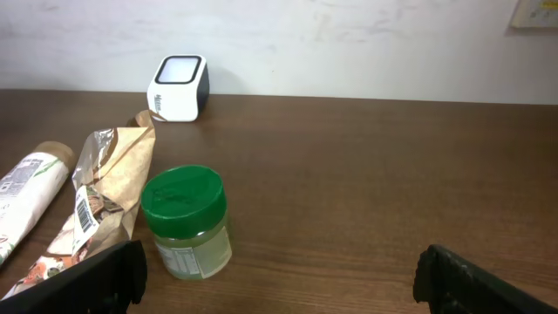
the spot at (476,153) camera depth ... 41 centimeters
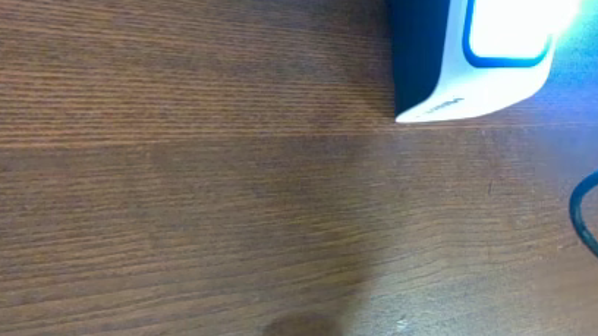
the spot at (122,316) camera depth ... 24 centimeters
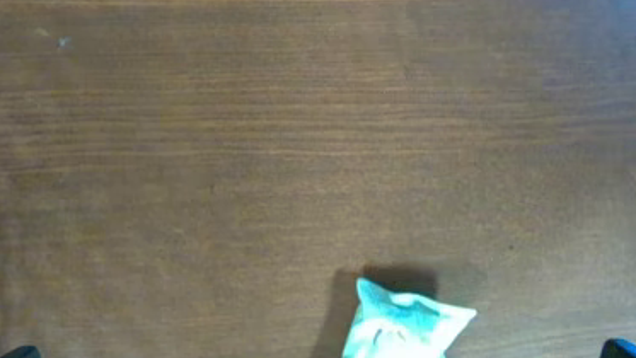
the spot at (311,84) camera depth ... 37 centimeters
